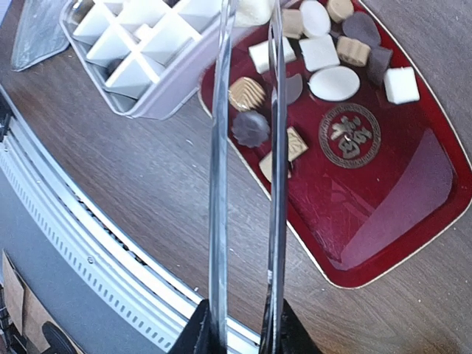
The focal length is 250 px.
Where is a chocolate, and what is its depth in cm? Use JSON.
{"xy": [251, 129], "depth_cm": 19.6}
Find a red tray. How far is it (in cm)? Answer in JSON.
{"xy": [364, 212], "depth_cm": 20.1}
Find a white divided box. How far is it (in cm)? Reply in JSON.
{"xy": [158, 47], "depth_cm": 18.7}
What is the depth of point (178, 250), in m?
0.251
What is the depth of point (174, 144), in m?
0.236
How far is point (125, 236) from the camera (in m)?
0.267
